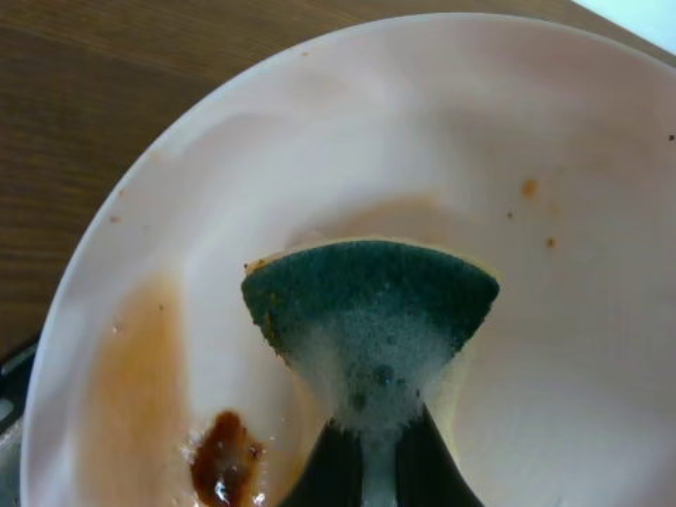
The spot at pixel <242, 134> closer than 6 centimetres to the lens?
No
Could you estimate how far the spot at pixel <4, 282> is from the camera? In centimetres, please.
16.6 centimetres
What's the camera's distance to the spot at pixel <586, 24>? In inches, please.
13.1 inches
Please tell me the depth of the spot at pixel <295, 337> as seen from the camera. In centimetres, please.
8.3 centimetres
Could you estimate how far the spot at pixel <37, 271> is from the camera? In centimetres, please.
17.0 centimetres
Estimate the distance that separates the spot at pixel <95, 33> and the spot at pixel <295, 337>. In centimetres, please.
17.5 centimetres
